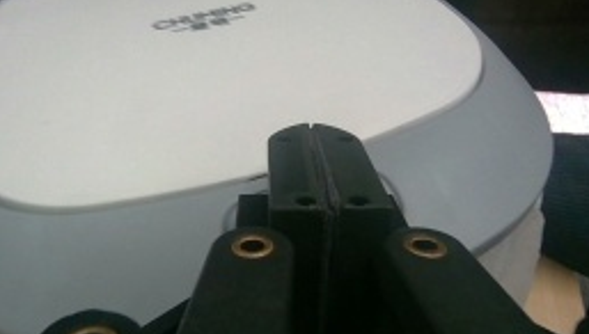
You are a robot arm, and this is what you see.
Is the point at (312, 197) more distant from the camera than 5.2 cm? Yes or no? Yes.
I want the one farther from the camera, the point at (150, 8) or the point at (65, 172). point at (150, 8)
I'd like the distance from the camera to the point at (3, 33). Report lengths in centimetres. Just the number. 17.3
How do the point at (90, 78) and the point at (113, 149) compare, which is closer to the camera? point at (113, 149)
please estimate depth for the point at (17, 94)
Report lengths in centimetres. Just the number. 14.6
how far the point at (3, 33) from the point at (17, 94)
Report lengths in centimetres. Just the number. 4.3
